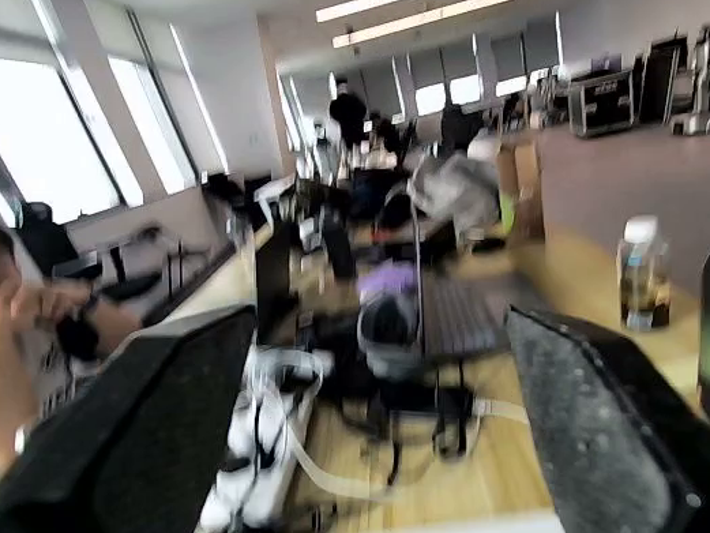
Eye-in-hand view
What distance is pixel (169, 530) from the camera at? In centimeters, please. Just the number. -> 6.6
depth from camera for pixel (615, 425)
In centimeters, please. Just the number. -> 5.8
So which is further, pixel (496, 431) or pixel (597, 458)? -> pixel (496, 431)
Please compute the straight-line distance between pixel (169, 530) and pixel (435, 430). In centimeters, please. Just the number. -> 50.3
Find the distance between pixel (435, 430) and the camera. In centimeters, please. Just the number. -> 52.0
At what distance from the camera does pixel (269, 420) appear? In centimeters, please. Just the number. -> 51.6
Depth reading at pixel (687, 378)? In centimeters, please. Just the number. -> 48.9
